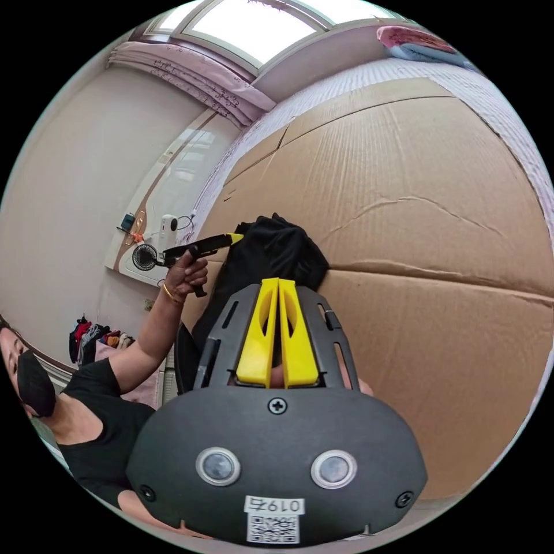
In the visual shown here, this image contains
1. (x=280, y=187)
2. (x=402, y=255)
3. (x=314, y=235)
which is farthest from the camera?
(x=280, y=187)

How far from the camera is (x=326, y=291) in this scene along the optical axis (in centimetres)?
26.9

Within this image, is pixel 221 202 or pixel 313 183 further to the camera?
pixel 221 202

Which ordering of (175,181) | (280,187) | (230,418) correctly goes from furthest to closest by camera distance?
(175,181) → (280,187) → (230,418)

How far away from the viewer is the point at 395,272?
0.643 feet

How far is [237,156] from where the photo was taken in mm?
1364

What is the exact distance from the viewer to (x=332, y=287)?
0.863 ft

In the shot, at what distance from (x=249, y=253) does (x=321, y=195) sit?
0.242m

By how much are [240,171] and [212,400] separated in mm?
1260

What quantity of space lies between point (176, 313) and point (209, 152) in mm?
2375

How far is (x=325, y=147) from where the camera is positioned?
414mm

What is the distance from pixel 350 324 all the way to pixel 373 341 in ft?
0.144

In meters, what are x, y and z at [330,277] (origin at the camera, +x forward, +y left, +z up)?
(0.271, -0.094, 0.005)

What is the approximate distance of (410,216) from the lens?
196mm

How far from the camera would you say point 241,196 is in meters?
0.764

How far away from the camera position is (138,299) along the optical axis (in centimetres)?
152.8

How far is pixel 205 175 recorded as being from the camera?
1773 millimetres

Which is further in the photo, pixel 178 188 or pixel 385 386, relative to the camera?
pixel 178 188

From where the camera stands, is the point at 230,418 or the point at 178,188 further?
the point at 178,188

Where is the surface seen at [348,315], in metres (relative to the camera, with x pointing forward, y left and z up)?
(0.228, -0.109, -0.053)

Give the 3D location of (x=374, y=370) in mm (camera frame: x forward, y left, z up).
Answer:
(174, -131, -119)

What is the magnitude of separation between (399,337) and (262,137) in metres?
1.628

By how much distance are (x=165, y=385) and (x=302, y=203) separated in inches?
78.13
